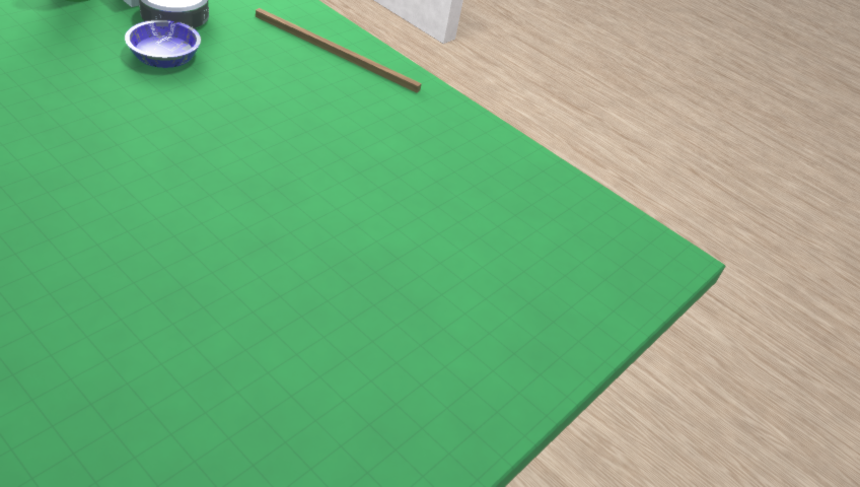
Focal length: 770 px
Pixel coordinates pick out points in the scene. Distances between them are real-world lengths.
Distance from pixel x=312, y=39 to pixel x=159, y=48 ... 0.192 metres
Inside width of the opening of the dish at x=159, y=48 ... 0.077 metres
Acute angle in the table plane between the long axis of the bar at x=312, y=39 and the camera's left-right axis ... 31 deg
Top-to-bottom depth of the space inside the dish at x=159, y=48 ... 0.015 metres
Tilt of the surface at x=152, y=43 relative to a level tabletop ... 1 deg
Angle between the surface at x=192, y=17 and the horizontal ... 90 deg
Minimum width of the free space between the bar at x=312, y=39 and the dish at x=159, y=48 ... 0.109 metres
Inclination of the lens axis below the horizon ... 42 deg
